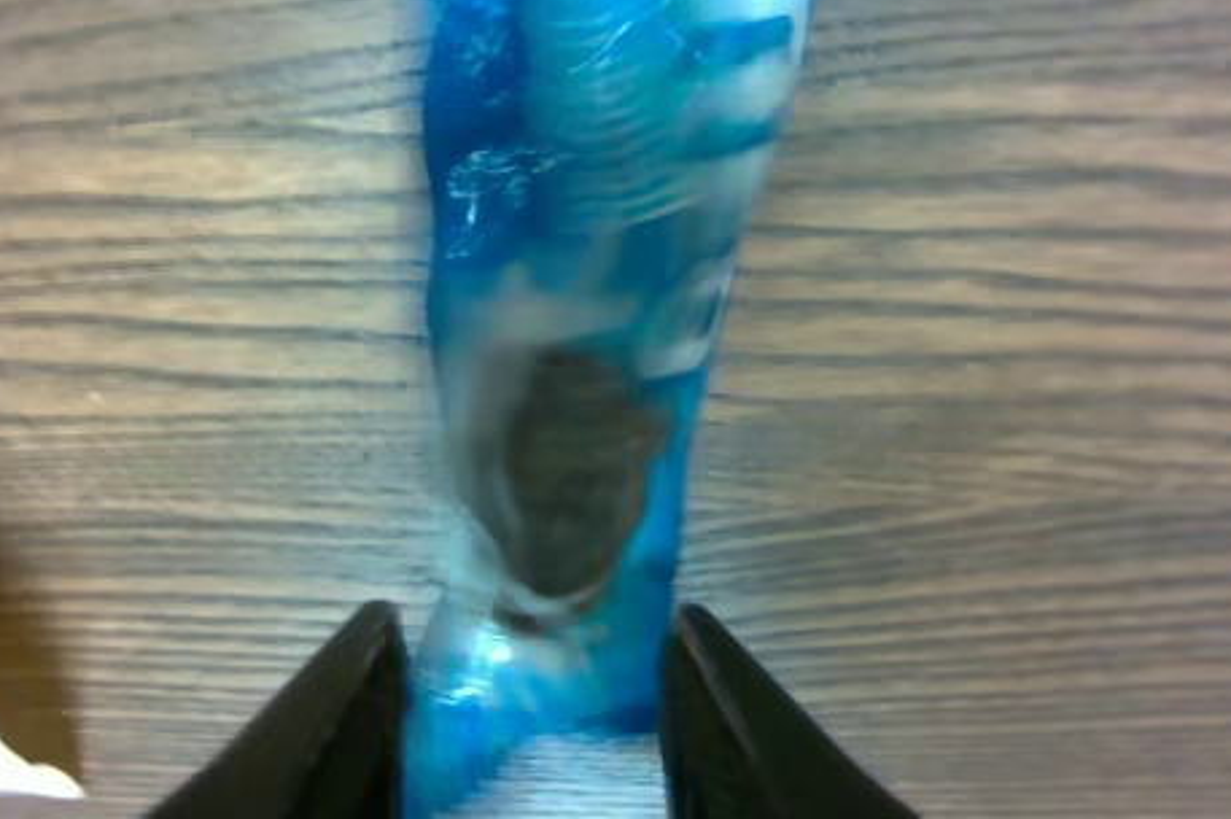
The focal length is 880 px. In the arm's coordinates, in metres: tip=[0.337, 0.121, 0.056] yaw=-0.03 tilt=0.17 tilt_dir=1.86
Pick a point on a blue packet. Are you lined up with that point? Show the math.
Blue packet: at (618, 52)
Spot straight below the gripper: (547, 453)
Offset right in the picture ≈ 0.010 m
Offset up in the picture ≈ 0.064 m
Picture right, in the arm's axes = (cos(yaw), sin(yaw)) = (cos(-0.03), sin(-0.03)) = (1.000, -0.030)
Picture up, in the arm's axes = (-sin(yaw), cos(yaw)) = (0.030, 1.000)
Move = offset right × picture right + offset up × picture up = 0.010 × (1.000, -0.030) + 0.064 × (0.030, 1.000) = (0.012, 0.064) m
Goal = tip + move = (0.337, 0.121) + (0.012, 0.064) = (0.349, 0.185) m
Length of the move = √(0.012² + 0.064²) = 0.065 m
Lined up (within 0.02 m)? 0.065 ≥ 0.02, so no
